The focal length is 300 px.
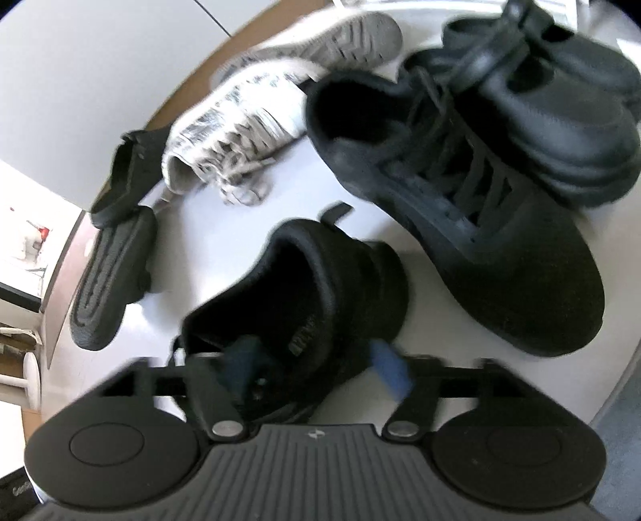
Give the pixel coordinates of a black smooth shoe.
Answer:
[561, 120]

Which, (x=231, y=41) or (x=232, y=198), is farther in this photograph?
(x=231, y=41)

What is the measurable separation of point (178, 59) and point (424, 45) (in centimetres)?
46.7

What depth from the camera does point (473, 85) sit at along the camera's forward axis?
180 millimetres

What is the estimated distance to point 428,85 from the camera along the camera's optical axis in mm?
150

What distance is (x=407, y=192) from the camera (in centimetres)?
16.3

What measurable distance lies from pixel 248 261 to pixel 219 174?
124 millimetres

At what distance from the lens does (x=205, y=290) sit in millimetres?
351

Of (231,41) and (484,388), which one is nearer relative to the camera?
(484,388)

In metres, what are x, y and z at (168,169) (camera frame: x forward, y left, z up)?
(0.382, 0.218, 0.153)

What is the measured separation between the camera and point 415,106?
0.168 meters

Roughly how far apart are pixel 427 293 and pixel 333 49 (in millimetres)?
343

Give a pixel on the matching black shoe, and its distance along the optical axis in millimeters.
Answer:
(481,241), 149 millimeters

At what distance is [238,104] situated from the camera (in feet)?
1.003

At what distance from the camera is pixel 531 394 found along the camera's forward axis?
0.065 meters

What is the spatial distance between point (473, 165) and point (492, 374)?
4.72 inches

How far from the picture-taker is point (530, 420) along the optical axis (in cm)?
5.2

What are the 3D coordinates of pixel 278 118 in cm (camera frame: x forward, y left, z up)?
(31.3, 4.5, 18.2)
